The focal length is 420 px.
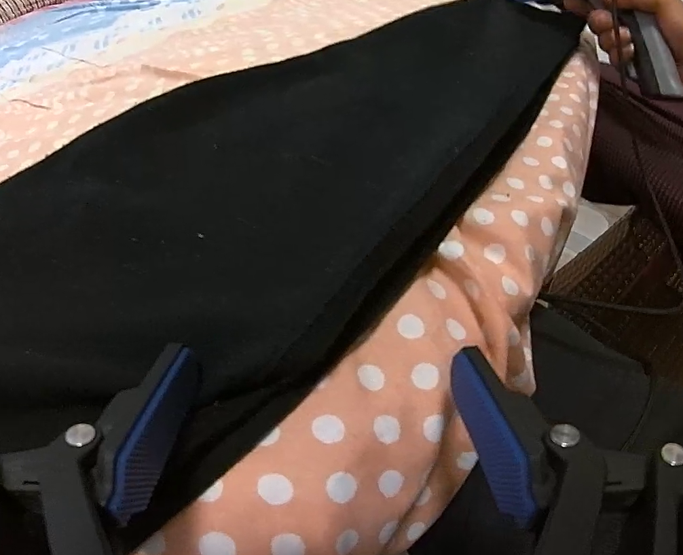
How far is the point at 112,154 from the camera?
16.1 cm

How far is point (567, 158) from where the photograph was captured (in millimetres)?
234

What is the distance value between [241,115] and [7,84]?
408mm

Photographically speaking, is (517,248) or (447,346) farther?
(517,248)

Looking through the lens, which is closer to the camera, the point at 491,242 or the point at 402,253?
the point at 402,253

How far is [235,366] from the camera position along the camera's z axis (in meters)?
0.12

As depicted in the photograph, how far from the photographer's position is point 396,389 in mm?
137

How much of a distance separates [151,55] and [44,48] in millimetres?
292

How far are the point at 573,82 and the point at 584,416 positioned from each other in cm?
25.3

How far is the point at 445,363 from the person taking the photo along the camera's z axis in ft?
0.48

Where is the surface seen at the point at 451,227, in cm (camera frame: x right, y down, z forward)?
(4.8, -2.1, 17.8)

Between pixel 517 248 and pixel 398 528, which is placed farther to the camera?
pixel 517 248

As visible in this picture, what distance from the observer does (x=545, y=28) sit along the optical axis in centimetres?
29.9

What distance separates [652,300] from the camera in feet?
1.42

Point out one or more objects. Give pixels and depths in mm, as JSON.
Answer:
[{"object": "dark bag", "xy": [604, 424], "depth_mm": 194}, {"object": "wicker basket", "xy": [639, 294], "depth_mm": 443}, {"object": "black pants", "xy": [171, 214], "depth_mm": 147}, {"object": "bed", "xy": [504, 253], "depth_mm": 181}]

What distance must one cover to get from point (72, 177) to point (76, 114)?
0.12 m

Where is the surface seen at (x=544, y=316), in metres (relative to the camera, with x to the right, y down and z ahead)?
(0.138, 0.029, 0.259)

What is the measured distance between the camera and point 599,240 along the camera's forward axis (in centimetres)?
53.0
